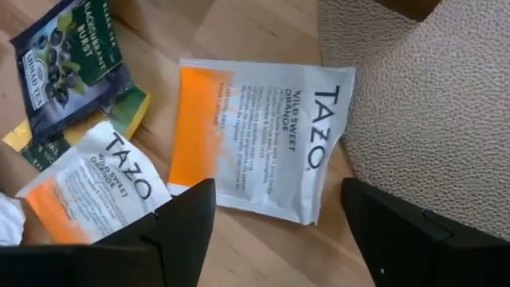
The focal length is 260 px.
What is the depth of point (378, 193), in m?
0.087
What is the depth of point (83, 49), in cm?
12.0
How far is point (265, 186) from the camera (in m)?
0.104
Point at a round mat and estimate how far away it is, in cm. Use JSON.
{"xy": [431, 119], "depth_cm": 9.2}
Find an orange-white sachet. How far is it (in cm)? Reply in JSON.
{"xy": [254, 137], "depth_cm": 10.5}
